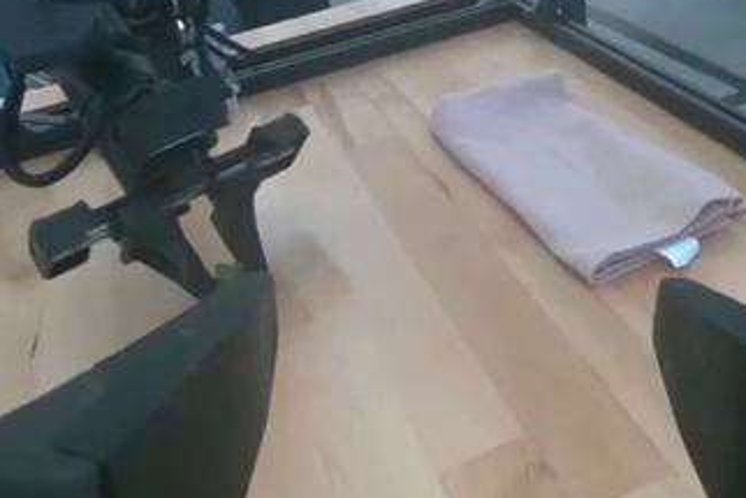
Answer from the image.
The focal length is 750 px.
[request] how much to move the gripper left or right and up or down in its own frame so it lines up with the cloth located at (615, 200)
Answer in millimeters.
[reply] The sideways and vertical offset from the gripper's axis to the cloth located at (615, 200) is 122 mm to the right and 115 mm down.
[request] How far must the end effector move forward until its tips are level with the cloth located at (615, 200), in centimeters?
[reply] Estimated 34.5 cm.
